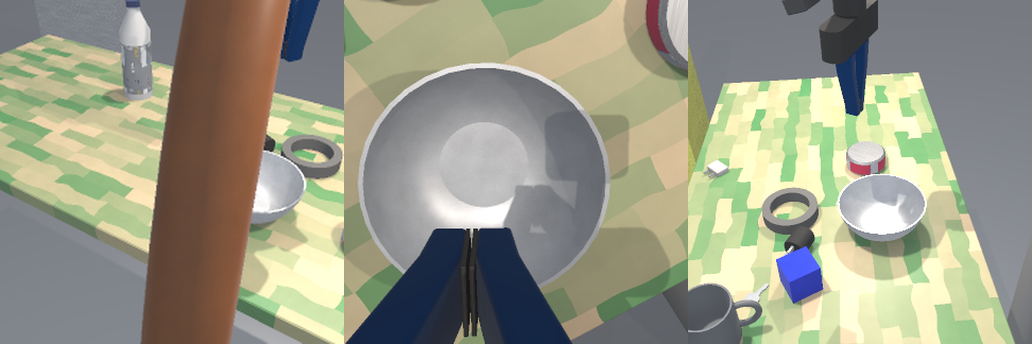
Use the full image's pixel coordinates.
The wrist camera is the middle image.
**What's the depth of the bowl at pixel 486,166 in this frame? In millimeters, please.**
Roughly 406mm.

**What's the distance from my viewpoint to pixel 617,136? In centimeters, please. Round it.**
Roughly 41cm.

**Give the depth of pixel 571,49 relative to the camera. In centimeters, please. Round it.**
Roughly 39cm.

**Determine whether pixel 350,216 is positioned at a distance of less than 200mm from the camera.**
No.

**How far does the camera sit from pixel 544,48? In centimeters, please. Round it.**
Roughly 39cm.

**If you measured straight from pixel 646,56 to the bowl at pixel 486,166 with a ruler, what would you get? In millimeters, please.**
Roughly 138mm.

